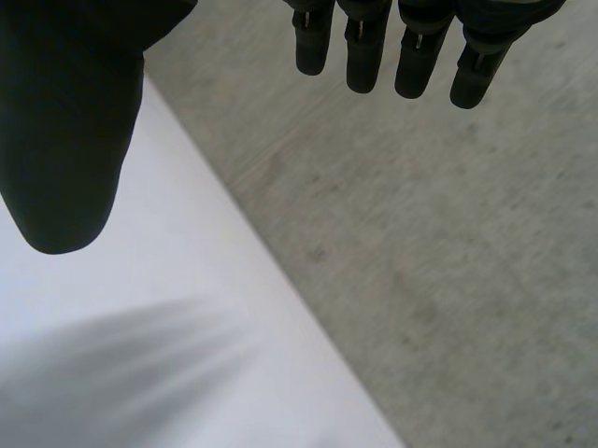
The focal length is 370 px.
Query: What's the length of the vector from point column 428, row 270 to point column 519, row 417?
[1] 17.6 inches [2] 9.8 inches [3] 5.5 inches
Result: [2] 9.8 inches
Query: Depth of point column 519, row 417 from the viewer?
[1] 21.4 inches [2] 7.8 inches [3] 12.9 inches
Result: [1] 21.4 inches
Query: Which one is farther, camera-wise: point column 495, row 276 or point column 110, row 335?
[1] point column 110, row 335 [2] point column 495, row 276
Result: [2] point column 495, row 276
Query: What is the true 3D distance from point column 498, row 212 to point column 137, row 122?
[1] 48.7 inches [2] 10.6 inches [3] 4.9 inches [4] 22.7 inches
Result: [4] 22.7 inches
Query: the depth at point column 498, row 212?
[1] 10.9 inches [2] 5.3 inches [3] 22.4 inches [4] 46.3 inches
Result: [3] 22.4 inches
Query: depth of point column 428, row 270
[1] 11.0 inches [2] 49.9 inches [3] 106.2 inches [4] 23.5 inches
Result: [4] 23.5 inches
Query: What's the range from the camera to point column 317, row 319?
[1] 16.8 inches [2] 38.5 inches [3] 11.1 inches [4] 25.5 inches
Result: [4] 25.5 inches
